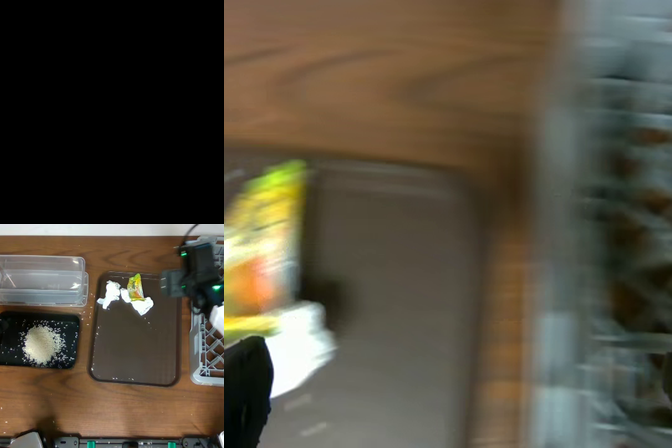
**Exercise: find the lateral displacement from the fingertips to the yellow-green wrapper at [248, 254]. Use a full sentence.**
Compared with the fingertips, the yellow-green wrapper at [248, 254] sits off to the side by 14.5 cm to the left.

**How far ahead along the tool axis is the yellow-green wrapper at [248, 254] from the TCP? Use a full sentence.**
Depth-wise, along the approach, the yellow-green wrapper at [248, 254] lies in front of the fingers by 16.5 cm.

